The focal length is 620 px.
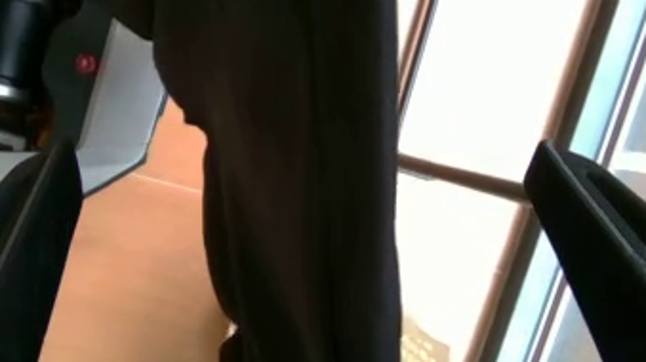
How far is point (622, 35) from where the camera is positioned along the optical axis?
4.231 ft

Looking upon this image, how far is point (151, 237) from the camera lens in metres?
1.18

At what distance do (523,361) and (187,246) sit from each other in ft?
2.56

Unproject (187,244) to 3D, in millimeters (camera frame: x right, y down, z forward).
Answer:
(-268, 128, 1199)

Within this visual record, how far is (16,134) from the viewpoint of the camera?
92.5cm

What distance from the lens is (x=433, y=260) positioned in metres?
1.34

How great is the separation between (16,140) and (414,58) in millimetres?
759

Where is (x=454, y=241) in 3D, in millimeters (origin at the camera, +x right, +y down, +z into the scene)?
(278, 130, 1342)

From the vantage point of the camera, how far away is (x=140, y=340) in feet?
3.96

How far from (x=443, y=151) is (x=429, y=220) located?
148mm

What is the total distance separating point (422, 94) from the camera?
1.25 meters

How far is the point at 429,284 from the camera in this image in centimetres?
134.3

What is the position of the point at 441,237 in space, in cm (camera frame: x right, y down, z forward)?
(24.9, 12.1, 133.4)

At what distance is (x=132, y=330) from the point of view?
1.20 meters

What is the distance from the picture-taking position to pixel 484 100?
4.215 feet

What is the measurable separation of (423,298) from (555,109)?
47.8 centimetres

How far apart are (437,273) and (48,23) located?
2.975ft

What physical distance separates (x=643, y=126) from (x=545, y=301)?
16.47 inches
